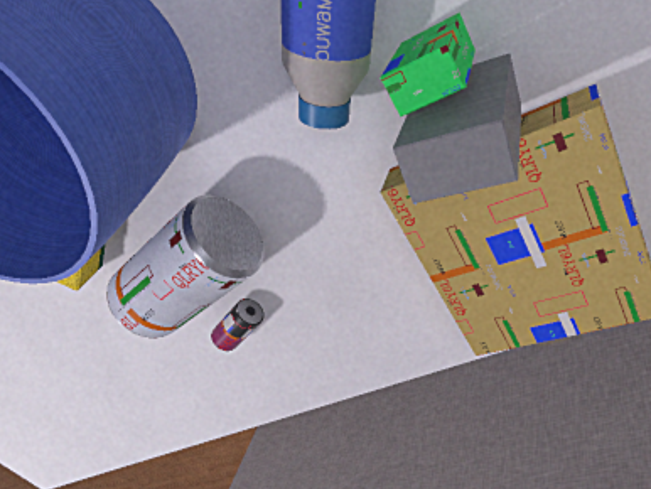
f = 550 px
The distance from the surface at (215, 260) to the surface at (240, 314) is 98 mm.
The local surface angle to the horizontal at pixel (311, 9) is 5 deg.
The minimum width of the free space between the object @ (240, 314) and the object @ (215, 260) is 22 mm.
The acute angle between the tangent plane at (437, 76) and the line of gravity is 90 deg.
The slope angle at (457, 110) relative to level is 90 deg.
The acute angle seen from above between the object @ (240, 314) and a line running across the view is 55 deg.
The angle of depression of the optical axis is 50 deg.
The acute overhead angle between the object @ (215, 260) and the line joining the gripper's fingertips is 43 deg.
